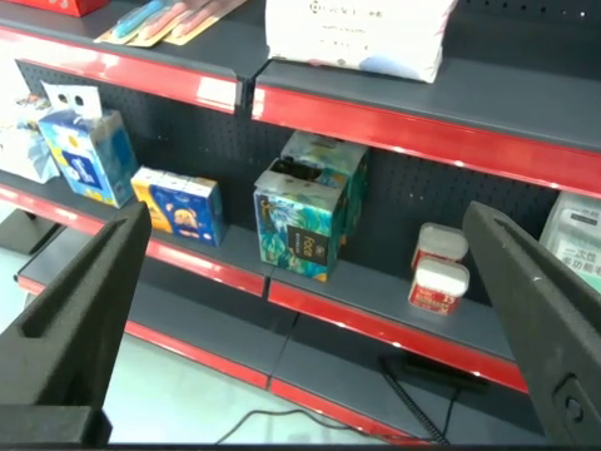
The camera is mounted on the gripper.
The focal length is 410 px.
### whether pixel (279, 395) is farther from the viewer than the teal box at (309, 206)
Yes.

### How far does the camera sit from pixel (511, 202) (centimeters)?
Pixel (511, 202) sits about 75.6 cm away.

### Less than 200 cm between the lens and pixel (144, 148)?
Yes.

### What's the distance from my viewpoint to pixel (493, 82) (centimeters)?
I'd estimate 46.8 cm.

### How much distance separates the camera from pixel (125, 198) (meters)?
Roughly 0.824 m.

